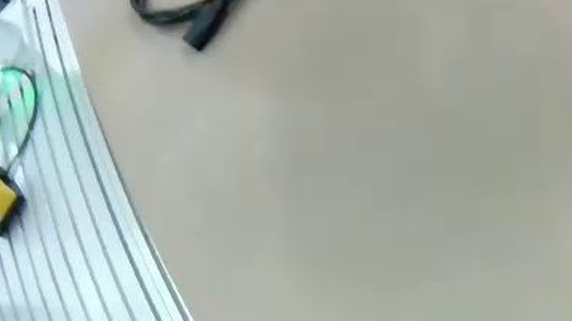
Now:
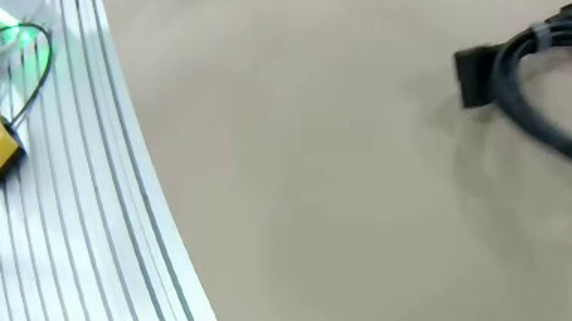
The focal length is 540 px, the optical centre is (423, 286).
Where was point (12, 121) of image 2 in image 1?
[8, 169]
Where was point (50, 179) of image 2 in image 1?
[52, 225]
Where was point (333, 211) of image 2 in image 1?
[326, 257]
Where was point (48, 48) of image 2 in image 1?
[33, 89]
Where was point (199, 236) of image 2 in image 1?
[198, 292]
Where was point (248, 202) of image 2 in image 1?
[242, 253]
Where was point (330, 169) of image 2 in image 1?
[319, 213]
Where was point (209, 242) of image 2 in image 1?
[209, 297]
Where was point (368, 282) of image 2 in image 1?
out of view
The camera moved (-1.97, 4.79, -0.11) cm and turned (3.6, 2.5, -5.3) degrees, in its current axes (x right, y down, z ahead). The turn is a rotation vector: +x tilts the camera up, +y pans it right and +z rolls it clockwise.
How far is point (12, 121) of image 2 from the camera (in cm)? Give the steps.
In image 1: (8, 169)
Lens distortion: too large to triangulate
Depth by eye ~ 59.7 cm
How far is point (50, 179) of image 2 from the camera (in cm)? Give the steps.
In image 1: (52, 225)
Lens distortion: too large to triangulate
Depth by eye ~ 56.9 cm
